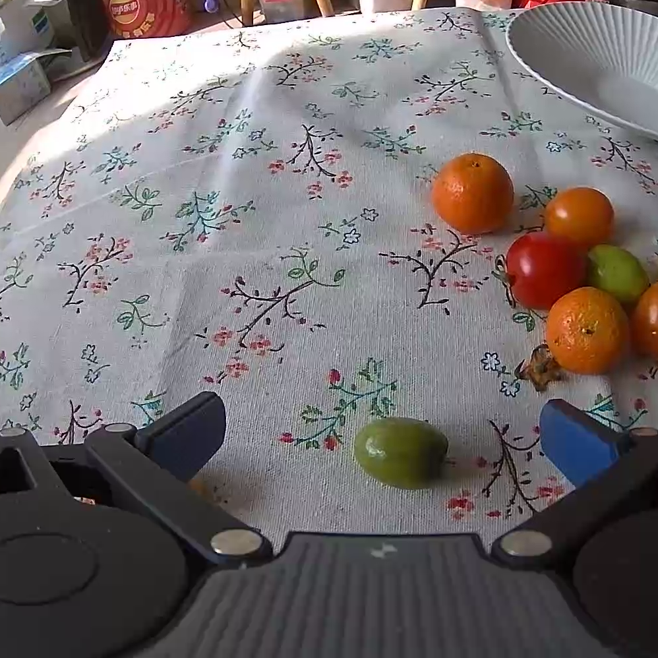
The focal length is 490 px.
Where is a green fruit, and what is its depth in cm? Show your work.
Pixel: (402, 453)
Edge pixels: (354, 440), (443, 462)
Span in the image = sqrt((443 - 354)**2 + (462 - 440)**2) = 92 px
Actual span ~ 3.4 cm
Distance from the camera = focal length * actual span / span in the image = 490 * 3.4 / 92 = 18.1 cm
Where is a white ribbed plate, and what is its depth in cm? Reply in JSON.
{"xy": [629, 66], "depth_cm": 34.2}
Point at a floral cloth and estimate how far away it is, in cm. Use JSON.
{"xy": [223, 221], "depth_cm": 26.8}
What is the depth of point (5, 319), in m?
0.24
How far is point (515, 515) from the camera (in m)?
0.17
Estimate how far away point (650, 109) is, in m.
0.31
